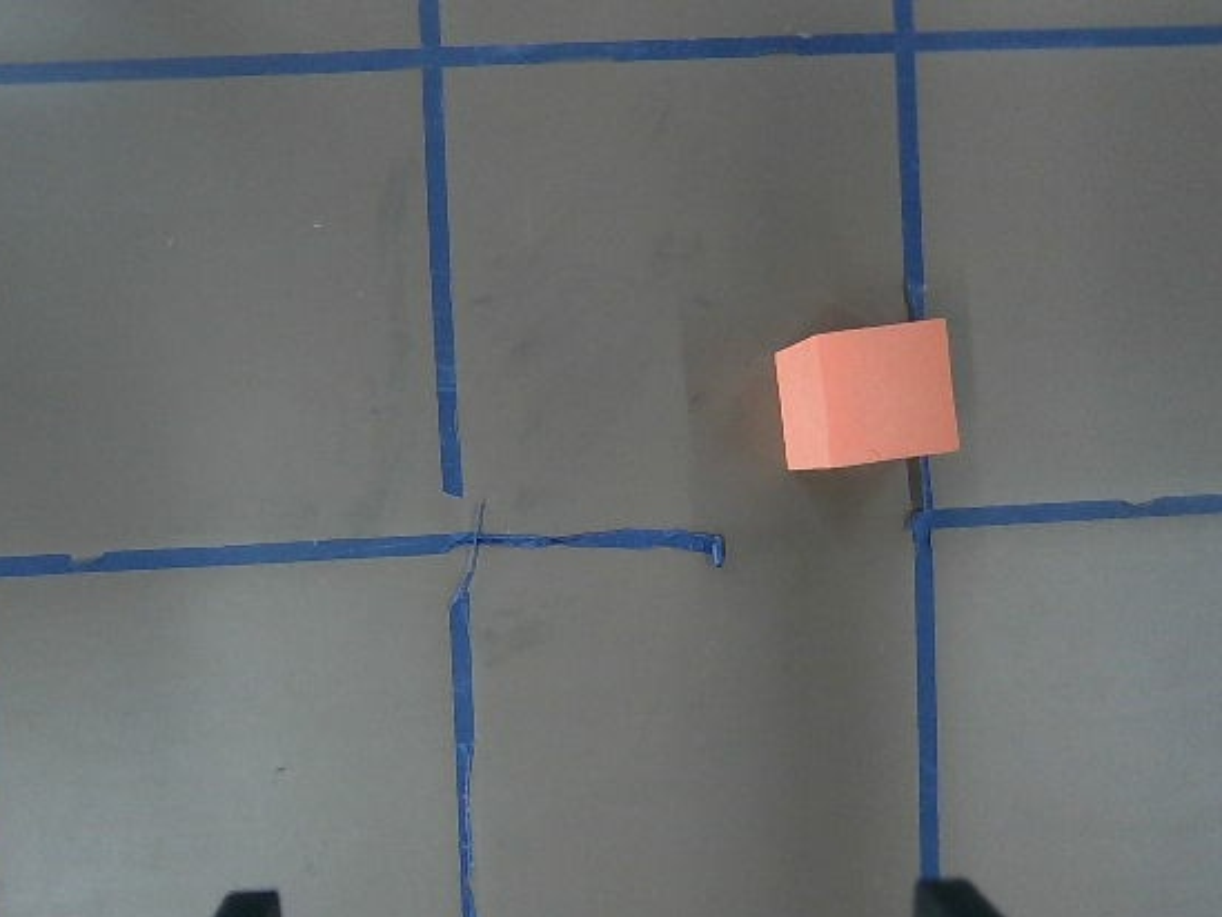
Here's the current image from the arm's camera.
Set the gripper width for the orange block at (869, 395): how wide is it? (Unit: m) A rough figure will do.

0.08 metres

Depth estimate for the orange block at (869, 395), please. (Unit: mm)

459 millimetres

